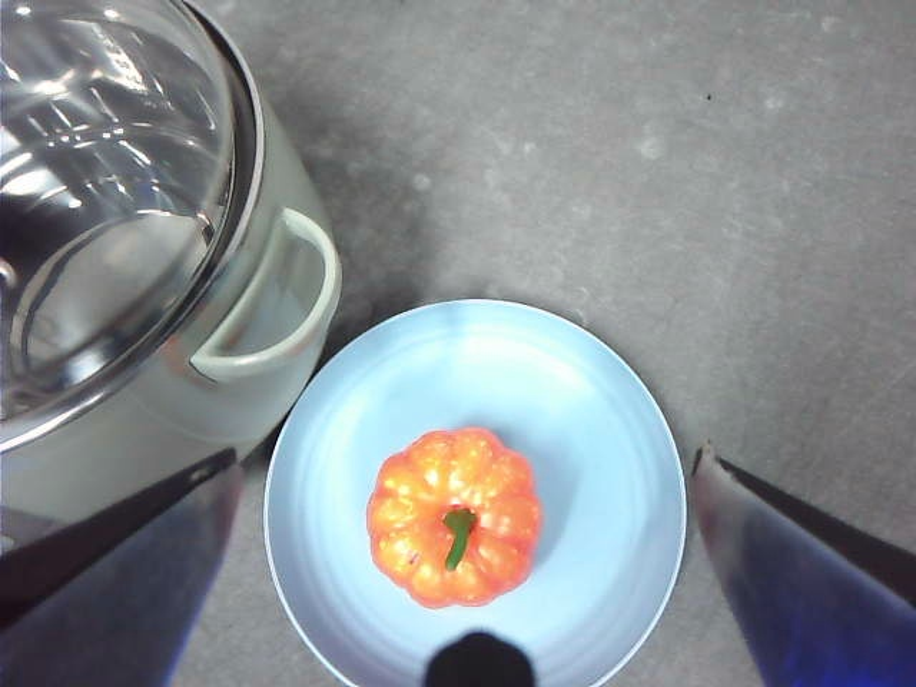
[request] Compute the displacement from the fingertips to the lid in the end-effector frame. Give it in meters.
[reply] Left 0.194m, then up 0.043m, then forward 0.257m
[request] How far should the end effector advance along its axis to be level with the blue plate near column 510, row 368 in meters?
[reply] 0.208m
[request] Is the blue plate left or right of the gripper, and by how much in meters?
[reply] Right 0.023m
